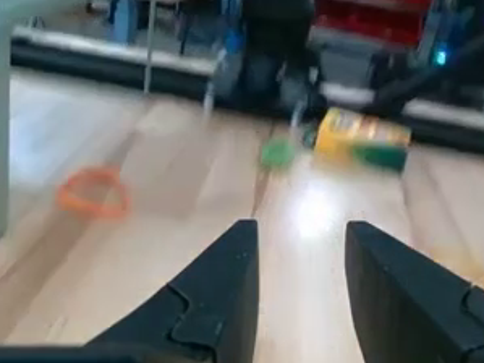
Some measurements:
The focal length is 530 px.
Is the strip of image to the left of the yellow-and-green crayon box @ (x=358, y=138) narrower than the strip to its right?
no
Where should a robot be, left or right of the yellow-and-green crayon box @ (x=358, y=138), to pull it away from the side edge of the picture it's nearest?
left
